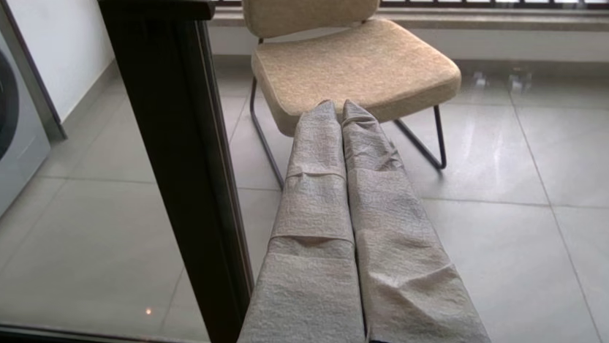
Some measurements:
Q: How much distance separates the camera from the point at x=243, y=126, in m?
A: 1.93 m
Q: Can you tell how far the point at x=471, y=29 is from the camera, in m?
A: 1.97 m
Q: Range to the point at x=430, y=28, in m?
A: 1.99 m
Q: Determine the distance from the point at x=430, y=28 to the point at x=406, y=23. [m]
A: 0.11 m
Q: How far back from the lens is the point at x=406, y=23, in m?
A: 1.98 m
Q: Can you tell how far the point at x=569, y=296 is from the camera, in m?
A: 1.32 m
